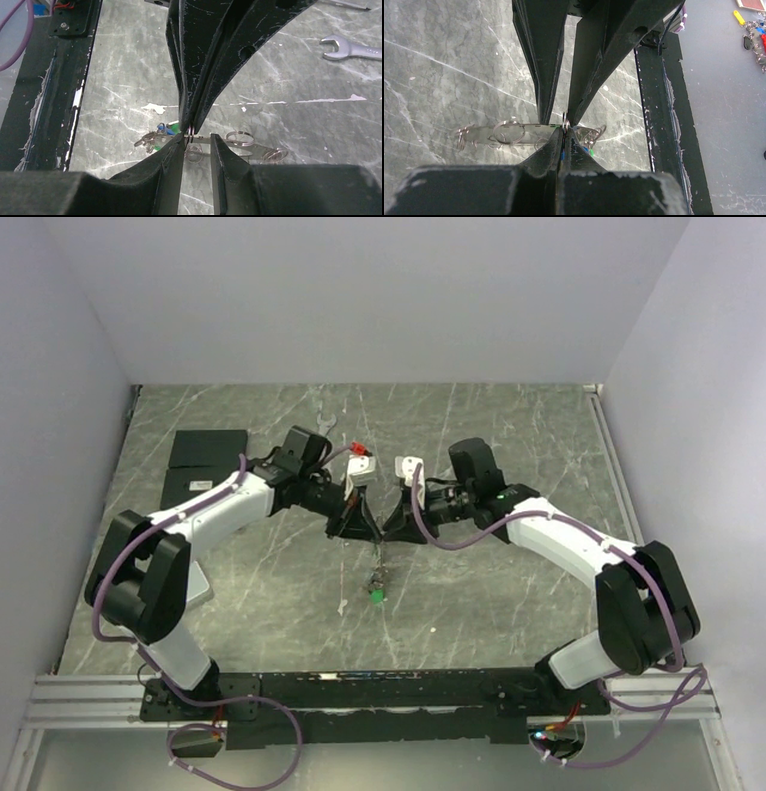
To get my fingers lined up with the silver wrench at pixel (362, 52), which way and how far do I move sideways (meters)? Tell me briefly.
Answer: About 0.245 m right, I think.
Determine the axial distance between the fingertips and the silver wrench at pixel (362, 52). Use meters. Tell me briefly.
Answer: Close to 0.191 m.
